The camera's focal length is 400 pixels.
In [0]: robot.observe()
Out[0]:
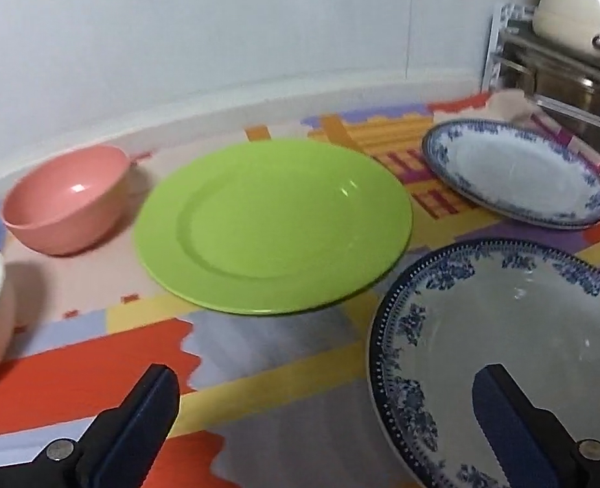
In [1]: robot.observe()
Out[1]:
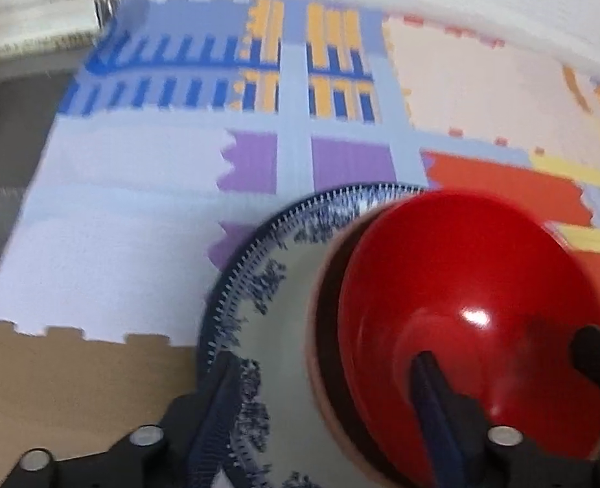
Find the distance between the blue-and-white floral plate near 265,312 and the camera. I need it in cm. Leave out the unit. 18.8
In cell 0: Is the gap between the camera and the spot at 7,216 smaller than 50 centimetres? Yes
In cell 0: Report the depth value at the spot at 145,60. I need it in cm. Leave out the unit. 35.7
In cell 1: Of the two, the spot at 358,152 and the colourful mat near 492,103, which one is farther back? colourful mat near 492,103
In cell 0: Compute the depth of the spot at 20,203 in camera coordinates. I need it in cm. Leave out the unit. 29.4
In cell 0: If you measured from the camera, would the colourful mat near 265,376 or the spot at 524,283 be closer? colourful mat near 265,376
